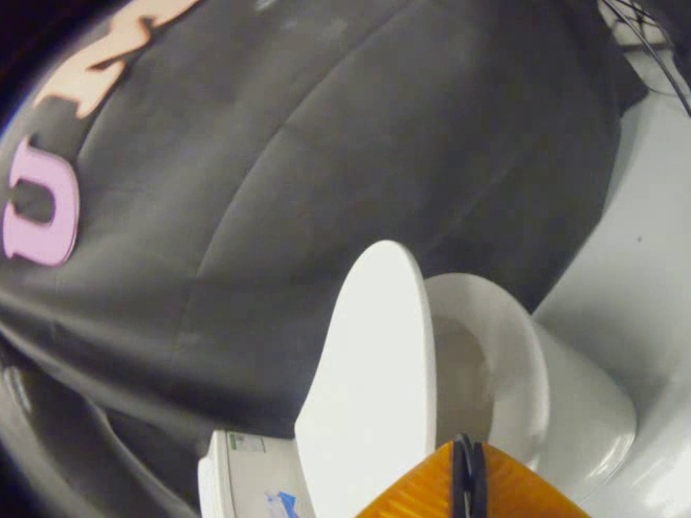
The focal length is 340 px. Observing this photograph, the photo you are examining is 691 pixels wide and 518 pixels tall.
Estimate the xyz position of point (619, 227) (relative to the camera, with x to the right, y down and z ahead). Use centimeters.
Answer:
(44.4, -7.9, 42.7)

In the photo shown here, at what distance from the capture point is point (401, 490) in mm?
89

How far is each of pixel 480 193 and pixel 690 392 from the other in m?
0.462

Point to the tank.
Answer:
[240,513]

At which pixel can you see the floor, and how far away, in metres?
[685, 262], 0.289 metres

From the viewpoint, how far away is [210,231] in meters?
0.538

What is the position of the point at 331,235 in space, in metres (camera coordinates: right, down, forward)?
(-0.024, -0.042, 0.546)

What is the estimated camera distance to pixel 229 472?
0.553 meters

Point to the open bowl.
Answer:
[491, 366]

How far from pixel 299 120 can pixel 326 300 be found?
1.149 feet

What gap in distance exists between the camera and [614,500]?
0.713 ft

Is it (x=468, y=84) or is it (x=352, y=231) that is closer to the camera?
(x=468, y=84)

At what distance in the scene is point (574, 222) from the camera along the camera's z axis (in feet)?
1.631

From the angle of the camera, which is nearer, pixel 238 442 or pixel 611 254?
pixel 611 254

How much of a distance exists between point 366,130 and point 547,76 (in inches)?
12.02

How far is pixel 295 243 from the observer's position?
0.552 meters

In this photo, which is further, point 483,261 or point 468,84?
point 483,261

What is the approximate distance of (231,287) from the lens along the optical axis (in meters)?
0.590

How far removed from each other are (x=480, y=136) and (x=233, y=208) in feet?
1.309

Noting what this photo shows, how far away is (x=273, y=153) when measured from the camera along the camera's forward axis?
480mm
